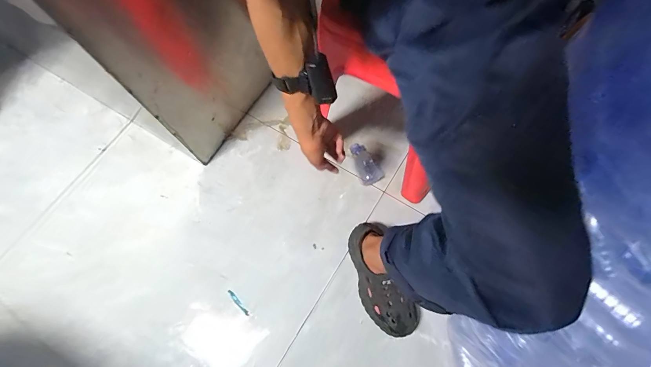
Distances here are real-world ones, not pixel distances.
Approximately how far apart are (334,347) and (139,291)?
0.518 m

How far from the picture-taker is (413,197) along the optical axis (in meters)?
0.823

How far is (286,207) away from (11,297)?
29.63 inches

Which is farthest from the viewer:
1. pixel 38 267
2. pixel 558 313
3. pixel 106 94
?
pixel 106 94

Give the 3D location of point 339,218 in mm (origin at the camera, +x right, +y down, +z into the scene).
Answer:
(38, 96, 829)

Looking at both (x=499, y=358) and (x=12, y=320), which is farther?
(x=12, y=320)

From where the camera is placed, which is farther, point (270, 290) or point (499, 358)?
point (270, 290)

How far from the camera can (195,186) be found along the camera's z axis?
88.3 cm

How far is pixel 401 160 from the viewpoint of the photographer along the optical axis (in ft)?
2.873

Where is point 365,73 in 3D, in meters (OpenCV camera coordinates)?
(0.070, -0.192, 0.528)

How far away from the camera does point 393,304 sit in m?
0.691

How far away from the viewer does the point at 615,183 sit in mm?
283

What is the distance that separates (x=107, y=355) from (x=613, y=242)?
0.997 meters

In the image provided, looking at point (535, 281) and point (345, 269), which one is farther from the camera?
point (345, 269)

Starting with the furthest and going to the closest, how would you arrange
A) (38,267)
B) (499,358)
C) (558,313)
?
(38,267) → (499,358) → (558,313)

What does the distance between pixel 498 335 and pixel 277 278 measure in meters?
0.500

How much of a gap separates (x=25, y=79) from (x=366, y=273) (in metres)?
1.319

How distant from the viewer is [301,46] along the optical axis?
0.420 metres

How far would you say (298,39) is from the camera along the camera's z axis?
1.354ft

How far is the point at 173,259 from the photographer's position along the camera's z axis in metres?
0.804

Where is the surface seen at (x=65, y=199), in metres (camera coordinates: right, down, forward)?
(-0.763, 0.045, 0.886)

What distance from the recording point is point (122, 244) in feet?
2.723

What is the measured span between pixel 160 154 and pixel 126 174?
118mm
